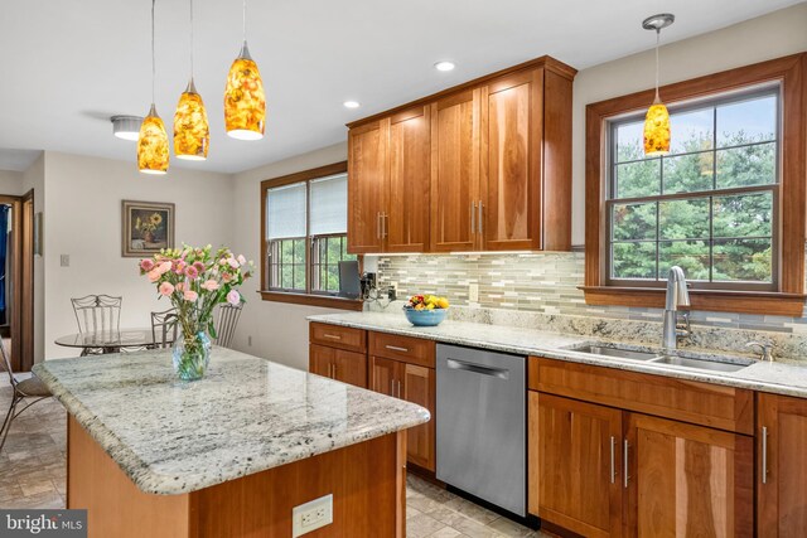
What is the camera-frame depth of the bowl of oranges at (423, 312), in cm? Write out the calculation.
Edges: (403, 307), (449, 307)
True size across the view ≈ 30.4 cm
Apparent size = 449 − 403 = 46 px
Focal length ≈ 500 px
Distance = focal length × true size ÷ apparent size = 500 × 30.4 ÷ 46 = 330.4 cm
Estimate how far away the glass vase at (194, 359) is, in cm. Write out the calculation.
Edges: (198, 332), (197, 379)
True size across the view ≈ 17.1 cm
Apparent size = √((198 − 197)² + (379 − 332)²) = 47 px
Distance = focal length × true size ÷ apparent size = 500 × 17.1 ÷ 47 = 181.9 cm
